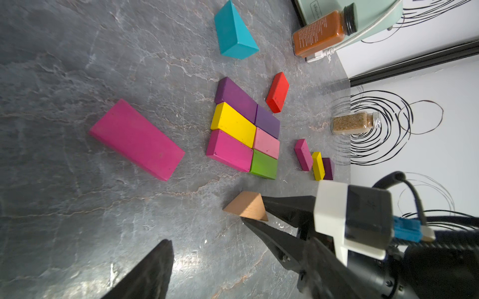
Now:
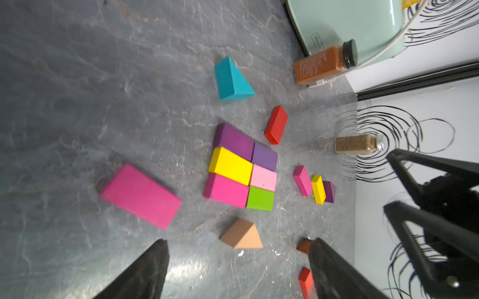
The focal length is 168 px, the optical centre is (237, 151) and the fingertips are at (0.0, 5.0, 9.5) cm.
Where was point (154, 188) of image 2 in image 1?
[152, 133]
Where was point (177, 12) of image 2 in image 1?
out of view
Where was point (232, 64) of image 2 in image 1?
[234, 10]
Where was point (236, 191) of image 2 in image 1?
[240, 152]
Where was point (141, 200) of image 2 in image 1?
[138, 144]
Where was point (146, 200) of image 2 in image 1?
[144, 144]
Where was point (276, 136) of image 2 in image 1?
[278, 102]
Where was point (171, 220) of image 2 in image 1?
[173, 172]
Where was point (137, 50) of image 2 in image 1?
out of view
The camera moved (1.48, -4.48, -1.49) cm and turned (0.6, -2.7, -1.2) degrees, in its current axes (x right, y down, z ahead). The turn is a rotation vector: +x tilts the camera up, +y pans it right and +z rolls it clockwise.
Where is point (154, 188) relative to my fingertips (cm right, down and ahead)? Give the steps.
Match in image 1: (152, 133)
Lens distortion: small
Corrected for the turn = (152, 133) rotated by (-0.6, 2.7, 1.2) degrees = (162, 134)
Disparity in y = 134 - 188 = -54 px
Pixels from centre = 134 - 151 = -17 px
Depth = (focal length × move down - pixels from centre × move ahead) / disparity = (168 × (-4.48) - (-17) × (-1.49)) / (-54) = (-752.64 - 25.33) / (-54) = -777.97 / (-54) = 14.4 cm
Right of the camera ≈ -7.1 cm
Down from the camera ≈ 3.0 cm
From the fingertips = (right, down, depth) - fingertips = (-7.1, 3.0, 14.4) - (0.0, 5.0, 9.5) = (-7.1, -2.0, 4.9) cm
Would closing now pinch that exact spot? no
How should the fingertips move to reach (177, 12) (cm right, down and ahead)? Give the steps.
Match in image 1: out of view, so can't triangulate
Estimated depth ≈ 18.4 cm
Right of the camera ≈ -6.6 cm
Down from the camera ≈ -14.3 cm
From the fingertips = (right, down, depth) - fingertips = (-6.6, -14.3, 18.4) - (0.0, 5.0, 9.5) = (-6.6, -19.3, 8.9) cm
Would closing now pinch that exact spot? no
